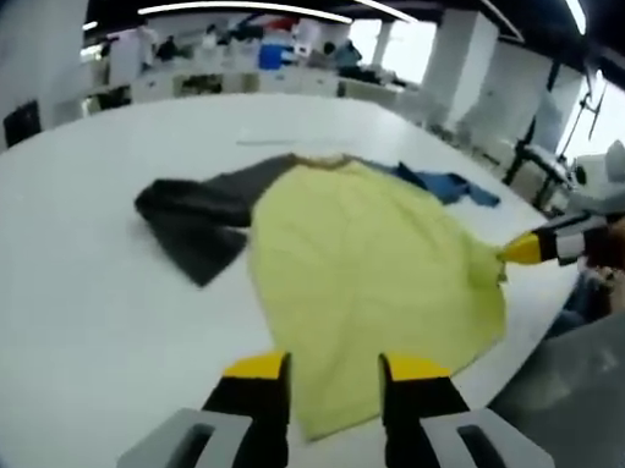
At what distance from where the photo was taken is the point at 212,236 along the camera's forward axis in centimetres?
26.9

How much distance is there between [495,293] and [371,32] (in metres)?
6.533

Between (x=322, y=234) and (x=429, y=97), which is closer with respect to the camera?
(x=322, y=234)

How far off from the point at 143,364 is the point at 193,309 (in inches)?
2.72

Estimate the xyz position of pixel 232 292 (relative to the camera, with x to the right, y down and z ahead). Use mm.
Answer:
(-74, 53, 227)

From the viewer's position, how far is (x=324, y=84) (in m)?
2.238

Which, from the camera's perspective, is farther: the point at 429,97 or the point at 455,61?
the point at 455,61

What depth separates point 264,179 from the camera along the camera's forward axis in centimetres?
38.7

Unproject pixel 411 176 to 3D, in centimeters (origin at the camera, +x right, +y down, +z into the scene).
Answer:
(19.2, -11.4, 47.4)

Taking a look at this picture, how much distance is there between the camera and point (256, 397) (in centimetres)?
7.2

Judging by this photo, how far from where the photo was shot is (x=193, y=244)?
0.829 ft

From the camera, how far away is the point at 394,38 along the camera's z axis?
4333 millimetres

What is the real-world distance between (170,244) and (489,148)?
495.6 cm

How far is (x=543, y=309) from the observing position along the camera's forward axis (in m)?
0.253

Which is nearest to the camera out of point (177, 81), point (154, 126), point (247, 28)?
point (154, 126)

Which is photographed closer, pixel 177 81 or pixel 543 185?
pixel 543 185

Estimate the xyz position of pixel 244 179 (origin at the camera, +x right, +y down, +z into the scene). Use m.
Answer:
(-0.104, -0.083, 0.378)

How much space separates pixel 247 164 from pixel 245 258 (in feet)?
0.738

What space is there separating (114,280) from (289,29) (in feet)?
20.996

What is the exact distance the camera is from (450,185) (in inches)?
19.80

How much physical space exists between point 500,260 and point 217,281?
290mm

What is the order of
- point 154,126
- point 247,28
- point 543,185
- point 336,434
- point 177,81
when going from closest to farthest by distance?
point 336,434
point 154,126
point 543,185
point 177,81
point 247,28

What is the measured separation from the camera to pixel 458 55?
2970mm
